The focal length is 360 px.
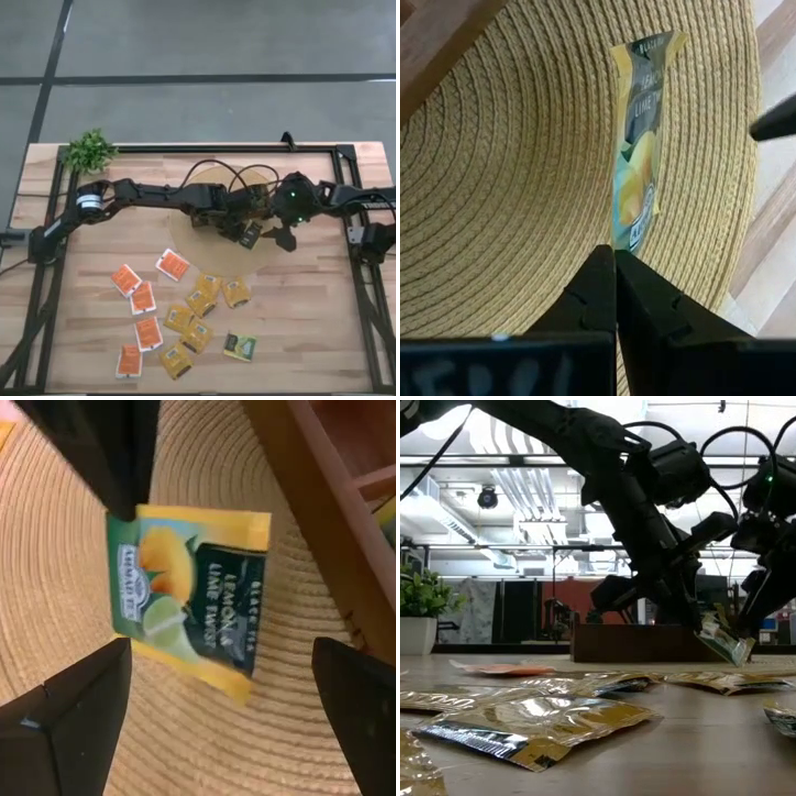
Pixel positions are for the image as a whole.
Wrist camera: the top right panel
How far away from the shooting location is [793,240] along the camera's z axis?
209mm

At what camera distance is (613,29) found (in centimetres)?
14.3

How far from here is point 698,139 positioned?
168mm

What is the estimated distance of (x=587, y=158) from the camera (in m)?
0.143

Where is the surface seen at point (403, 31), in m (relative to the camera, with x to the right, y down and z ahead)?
(-0.039, -0.033, 0.070)

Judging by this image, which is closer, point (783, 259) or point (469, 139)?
point (469, 139)

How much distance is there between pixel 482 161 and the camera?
126 mm

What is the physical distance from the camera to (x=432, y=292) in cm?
12.2

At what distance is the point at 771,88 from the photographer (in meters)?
0.188

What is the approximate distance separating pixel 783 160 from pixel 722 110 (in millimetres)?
53

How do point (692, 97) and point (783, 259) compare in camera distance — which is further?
point (783, 259)

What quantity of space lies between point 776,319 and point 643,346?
173 mm

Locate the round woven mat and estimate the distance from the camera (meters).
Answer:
(482, 198), 0.127 meters

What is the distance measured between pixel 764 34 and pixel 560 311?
181 mm

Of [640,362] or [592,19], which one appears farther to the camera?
[592,19]

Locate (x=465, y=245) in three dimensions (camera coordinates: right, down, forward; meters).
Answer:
(-0.048, 0.017, 0.125)

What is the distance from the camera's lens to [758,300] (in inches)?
7.91

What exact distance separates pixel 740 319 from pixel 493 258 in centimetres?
14.1
